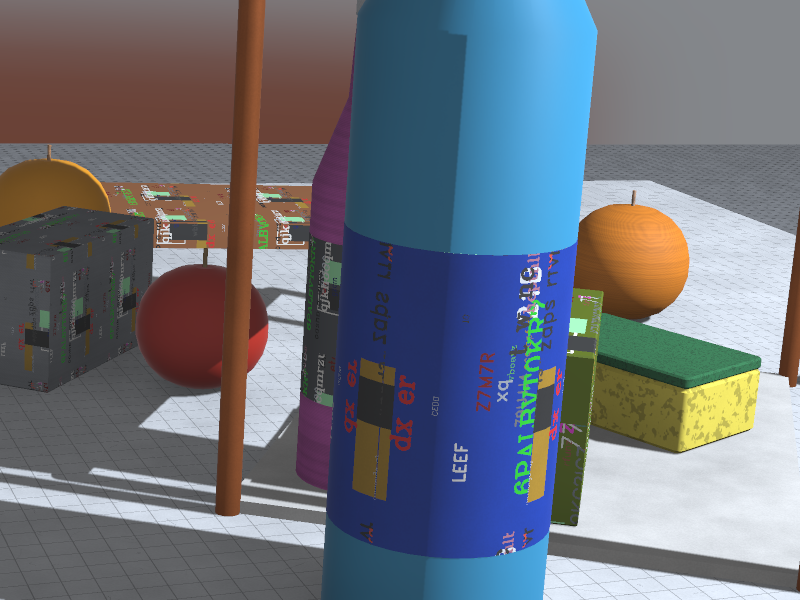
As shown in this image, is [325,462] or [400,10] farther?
[325,462]

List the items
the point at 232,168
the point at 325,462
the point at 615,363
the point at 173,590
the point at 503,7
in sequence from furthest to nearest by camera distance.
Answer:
the point at 615,363 → the point at 325,462 → the point at 232,168 → the point at 173,590 → the point at 503,7

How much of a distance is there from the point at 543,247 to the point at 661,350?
1.018 ft

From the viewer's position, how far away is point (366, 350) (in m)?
0.642

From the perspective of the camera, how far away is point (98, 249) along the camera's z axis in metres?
0.964

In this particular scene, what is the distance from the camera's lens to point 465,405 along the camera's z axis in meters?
0.633

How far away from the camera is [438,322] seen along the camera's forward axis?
626mm

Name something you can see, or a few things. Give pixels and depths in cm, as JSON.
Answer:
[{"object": "sponge", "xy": [671, 386], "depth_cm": 88.4}]

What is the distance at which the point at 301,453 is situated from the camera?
2.668 feet

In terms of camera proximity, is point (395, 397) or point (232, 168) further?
point (232, 168)

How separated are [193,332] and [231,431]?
16.1 centimetres

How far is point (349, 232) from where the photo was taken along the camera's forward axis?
64.7cm

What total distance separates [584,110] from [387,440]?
0.140 m

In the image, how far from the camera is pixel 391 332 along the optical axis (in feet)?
2.077

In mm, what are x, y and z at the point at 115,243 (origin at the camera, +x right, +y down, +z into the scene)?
(-159, -32, 983)

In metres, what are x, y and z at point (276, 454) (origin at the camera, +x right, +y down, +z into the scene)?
(-0.060, 0.074, 0.846)

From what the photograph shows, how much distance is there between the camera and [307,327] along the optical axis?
2.624ft

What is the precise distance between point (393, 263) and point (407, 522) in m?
0.097
